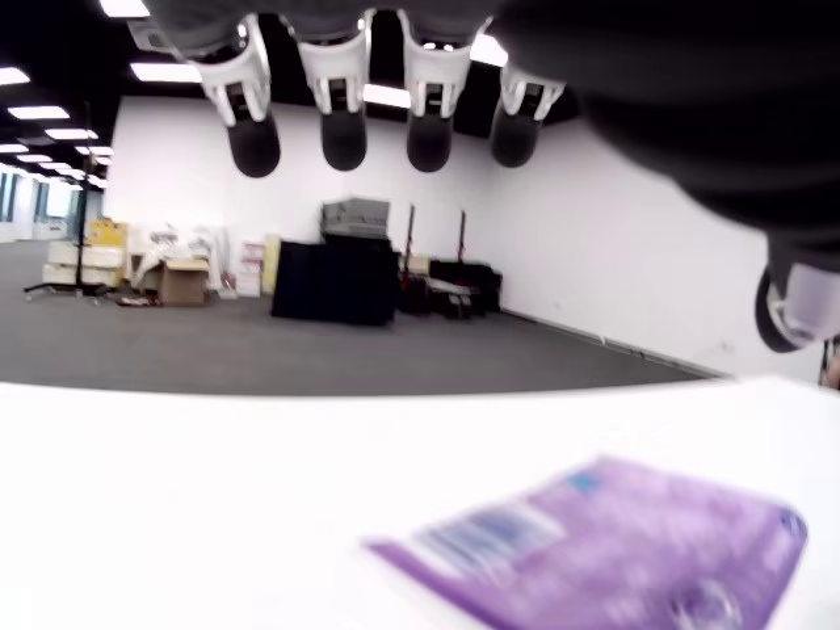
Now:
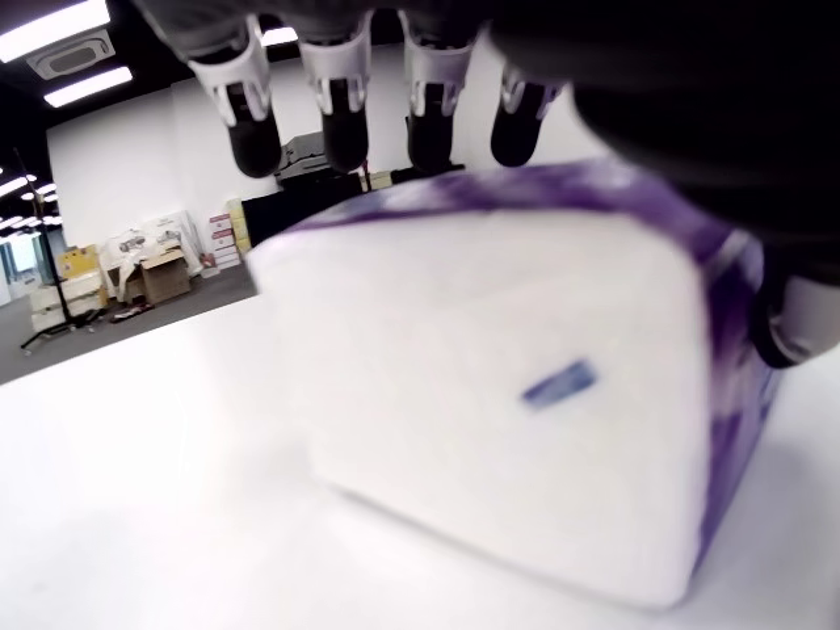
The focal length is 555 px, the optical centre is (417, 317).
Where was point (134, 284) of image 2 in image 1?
[152, 275]
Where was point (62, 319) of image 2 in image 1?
[72, 281]
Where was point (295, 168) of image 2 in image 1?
[343, 227]
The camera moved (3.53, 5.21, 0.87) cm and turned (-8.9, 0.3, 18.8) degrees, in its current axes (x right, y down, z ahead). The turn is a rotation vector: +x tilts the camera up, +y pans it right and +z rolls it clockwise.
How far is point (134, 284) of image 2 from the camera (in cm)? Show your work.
Match in image 1: (152, 275)
Lens distortion: too large to triangulate
Depth by eye ~ 479.9 cm
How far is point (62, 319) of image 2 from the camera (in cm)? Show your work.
Match in image 1: (72, 281)
Lens distortion: too large to triangulate
Depth by eye ~ 478.4 cm
